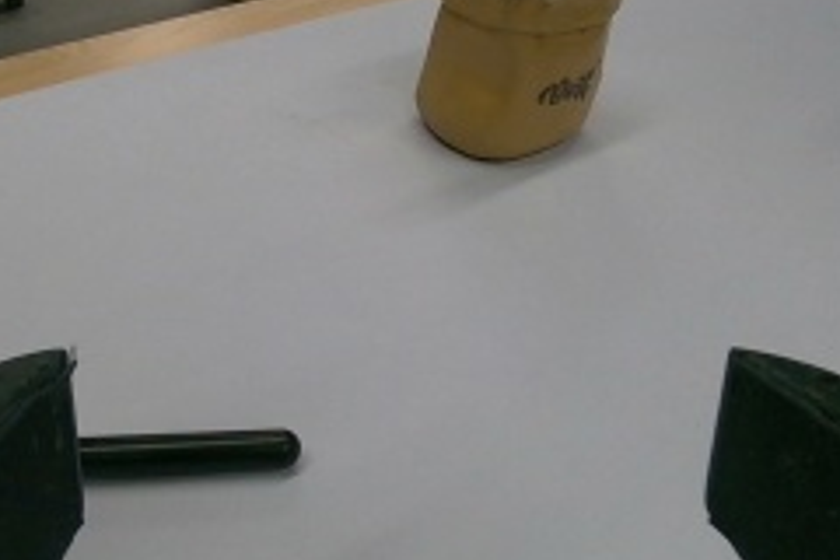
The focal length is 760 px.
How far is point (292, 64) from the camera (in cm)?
42.2
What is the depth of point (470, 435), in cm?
23.5
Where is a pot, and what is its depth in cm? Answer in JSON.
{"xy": [519, 47], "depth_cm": 31.2}
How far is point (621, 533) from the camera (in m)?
0.210
